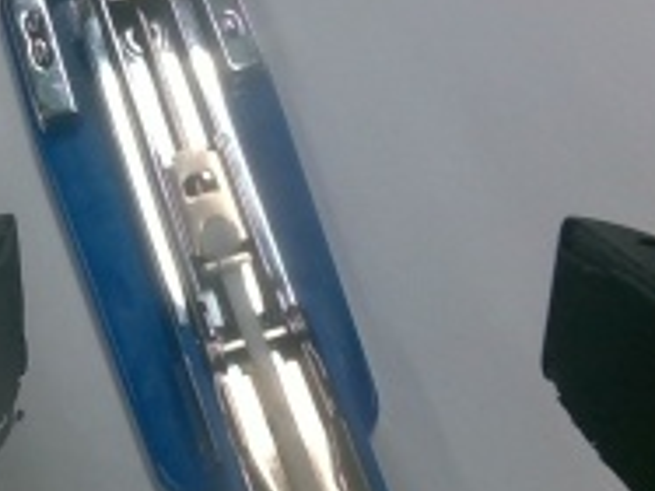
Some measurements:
1. What's the distance from my viewpoint to point (467, 173)? Tell me briefly.
Approximately 19.2 centimetres.
2. Compute the depth of point (481, 457) in camera coordinates. Tell me briefly.
Roughly 17.2 centimetres from the viewpoint.
3. How far away from the viewer does the stapler at (159, 198) sit? Tell me briefly.
Close to 14.7 centimetres.
4. What's the camera's distance to point (47, 478)? Tell me briefly.
I'd say 15.2 centimetres.
5. Of point (250, 226) and point (446, 285), which one is farther from the camera? Tell me briefly.
point (446, 285)
6. Give the depth of point (103, 142) relative to the camera. Tell me briefly.
The depth is 15.9 centimetres.
